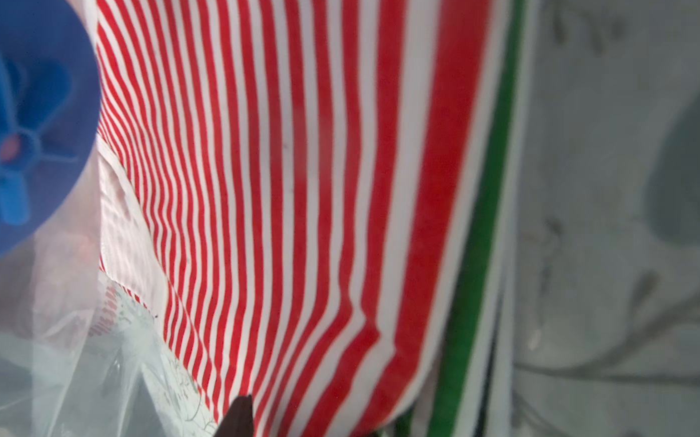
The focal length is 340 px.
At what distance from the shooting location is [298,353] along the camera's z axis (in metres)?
0.10

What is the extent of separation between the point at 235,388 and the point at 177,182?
8.3 cm

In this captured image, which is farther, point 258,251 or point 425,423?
point 258,251

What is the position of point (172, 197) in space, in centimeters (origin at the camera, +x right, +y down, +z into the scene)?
(-7.8, -0.8, 13.6)

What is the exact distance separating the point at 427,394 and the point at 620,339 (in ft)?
0.12

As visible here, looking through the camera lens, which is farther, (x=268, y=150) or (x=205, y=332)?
(x=205, y=332)

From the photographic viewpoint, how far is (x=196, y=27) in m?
0.10

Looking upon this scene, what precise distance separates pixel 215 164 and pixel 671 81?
109 millimetres

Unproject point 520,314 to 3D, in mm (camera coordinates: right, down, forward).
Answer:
(35, 19, 78)

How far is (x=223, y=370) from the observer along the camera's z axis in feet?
0.45

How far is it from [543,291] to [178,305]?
0.510ft

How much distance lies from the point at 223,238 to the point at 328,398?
6.5 cm

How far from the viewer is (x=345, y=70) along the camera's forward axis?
0.251 feet

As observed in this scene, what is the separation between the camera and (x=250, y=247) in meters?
0.11

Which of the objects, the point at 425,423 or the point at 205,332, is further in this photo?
the point at 205,332

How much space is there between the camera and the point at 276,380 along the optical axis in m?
0.10

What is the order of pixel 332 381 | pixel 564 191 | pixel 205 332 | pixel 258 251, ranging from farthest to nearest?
1. pixel 205 332
2. pixel 258 251
3. pixel 332 381
4. pixel 564 191

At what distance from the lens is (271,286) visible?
11.1cm

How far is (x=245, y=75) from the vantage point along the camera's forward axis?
0.09 m

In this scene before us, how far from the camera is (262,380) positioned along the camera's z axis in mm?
113

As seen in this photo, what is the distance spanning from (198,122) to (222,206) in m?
0.03

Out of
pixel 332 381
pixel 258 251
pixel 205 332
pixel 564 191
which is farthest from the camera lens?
pixel 205 332

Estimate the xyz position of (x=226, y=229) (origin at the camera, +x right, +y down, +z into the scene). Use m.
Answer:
(-0.046, 0.004, 0.118)
